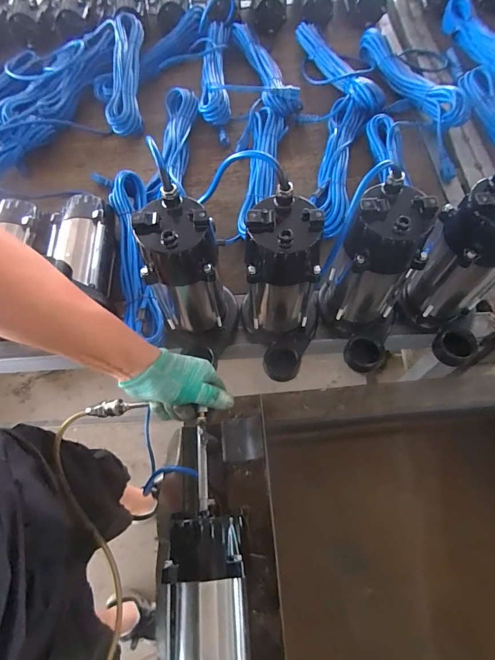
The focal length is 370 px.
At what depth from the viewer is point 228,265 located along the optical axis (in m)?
0.667

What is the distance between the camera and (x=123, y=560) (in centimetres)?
115.3

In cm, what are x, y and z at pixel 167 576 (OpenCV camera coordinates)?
(-8.3, 25.8, 38.1)

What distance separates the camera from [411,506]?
69.5 centimetres

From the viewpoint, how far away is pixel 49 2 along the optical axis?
0.973 metres

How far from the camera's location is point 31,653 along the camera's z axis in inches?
13.43

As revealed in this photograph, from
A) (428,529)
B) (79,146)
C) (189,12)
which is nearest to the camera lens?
(428,529)

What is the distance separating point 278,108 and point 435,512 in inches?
34.47

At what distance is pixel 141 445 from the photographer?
4.252 ft

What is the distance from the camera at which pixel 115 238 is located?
26.92 inches

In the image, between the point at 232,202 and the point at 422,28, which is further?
the point at 422,28

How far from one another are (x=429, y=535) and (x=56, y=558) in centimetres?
61.4

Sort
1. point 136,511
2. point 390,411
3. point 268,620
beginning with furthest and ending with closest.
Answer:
point 136,511
point 390,411
point 268,620

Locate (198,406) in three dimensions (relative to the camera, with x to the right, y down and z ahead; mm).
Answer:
(-62, 97, 464)

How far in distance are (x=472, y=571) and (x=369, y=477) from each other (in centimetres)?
21.0

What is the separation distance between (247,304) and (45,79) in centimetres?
77.8

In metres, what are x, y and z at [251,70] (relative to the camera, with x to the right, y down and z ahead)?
(0.011, -0.687, 0.966)

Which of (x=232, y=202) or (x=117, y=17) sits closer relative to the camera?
(x=232, y=202)

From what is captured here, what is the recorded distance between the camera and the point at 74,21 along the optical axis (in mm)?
942

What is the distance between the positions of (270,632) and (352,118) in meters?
0.896

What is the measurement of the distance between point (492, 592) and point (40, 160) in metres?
1.157

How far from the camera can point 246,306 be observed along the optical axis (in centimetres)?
59.4

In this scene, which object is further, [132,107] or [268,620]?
[132,107]
